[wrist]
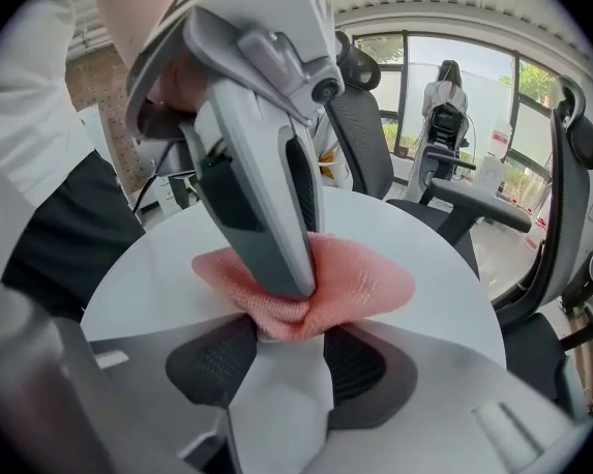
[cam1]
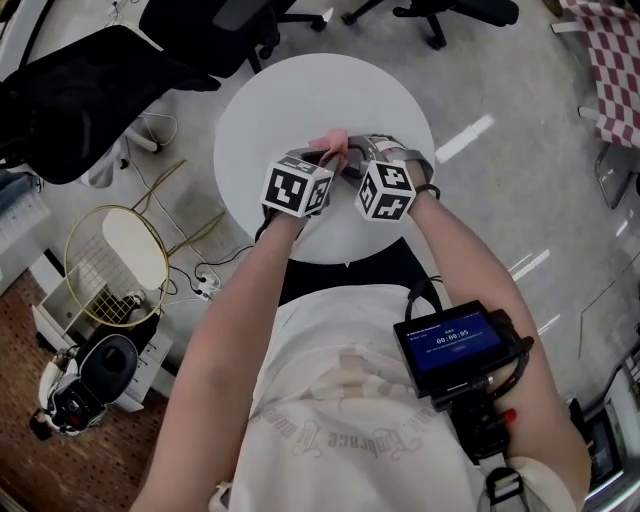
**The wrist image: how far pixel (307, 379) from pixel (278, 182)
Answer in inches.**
About 4.7 inches, straight-line.

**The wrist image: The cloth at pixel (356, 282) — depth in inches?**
Close to 3.1 inches.

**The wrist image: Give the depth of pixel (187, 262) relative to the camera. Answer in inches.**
Its depth is about 6.3 inches.

